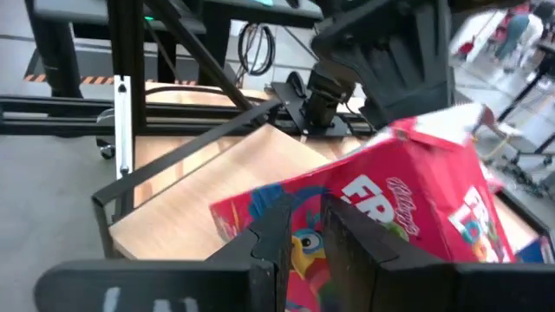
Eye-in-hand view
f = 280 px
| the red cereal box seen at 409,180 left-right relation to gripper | right |
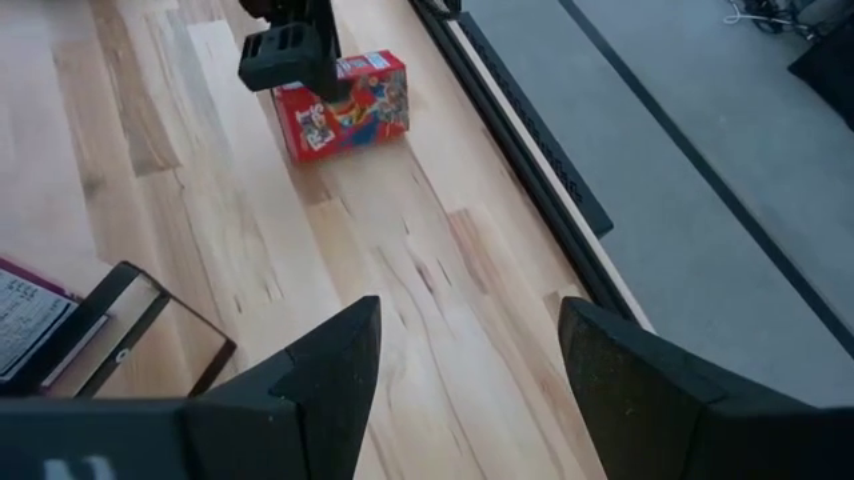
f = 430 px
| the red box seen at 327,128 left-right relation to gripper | left |
